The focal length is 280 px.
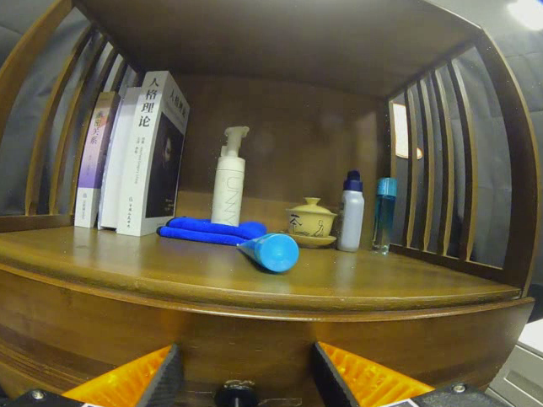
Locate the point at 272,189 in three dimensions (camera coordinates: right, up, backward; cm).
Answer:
(0.3, 3.1, -51.6)

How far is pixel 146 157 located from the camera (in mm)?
320

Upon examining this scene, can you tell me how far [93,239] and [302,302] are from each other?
229mm

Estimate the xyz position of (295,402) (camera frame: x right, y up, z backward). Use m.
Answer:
(0.020, -0.139, -0.128)

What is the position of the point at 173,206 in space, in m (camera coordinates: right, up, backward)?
(-0.173, -0.004, -0.467)

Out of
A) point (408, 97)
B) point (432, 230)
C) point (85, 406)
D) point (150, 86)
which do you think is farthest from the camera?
point (408, 97)

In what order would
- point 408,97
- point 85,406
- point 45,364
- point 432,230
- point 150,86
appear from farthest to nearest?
point 408,97
point 432,230
point 150,86
point 45,364
point 85,406

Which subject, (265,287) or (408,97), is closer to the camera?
(265,287)

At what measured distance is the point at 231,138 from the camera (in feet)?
1.351

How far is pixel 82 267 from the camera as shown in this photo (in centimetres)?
14.2

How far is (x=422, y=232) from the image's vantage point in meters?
0.380

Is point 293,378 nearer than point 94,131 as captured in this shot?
Yes

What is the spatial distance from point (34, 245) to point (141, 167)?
180 millimetres

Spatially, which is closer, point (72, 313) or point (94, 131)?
point (72, 313)

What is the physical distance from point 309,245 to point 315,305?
247 millimetres

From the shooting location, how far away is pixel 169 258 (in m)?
0.216

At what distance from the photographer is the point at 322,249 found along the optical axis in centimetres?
38.7

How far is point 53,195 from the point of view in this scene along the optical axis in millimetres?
279

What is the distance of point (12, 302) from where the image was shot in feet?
0.371

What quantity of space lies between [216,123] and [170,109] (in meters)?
0.145

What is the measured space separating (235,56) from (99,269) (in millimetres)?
458

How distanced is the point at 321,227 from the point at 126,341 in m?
0.319

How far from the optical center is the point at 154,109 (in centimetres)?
32.3
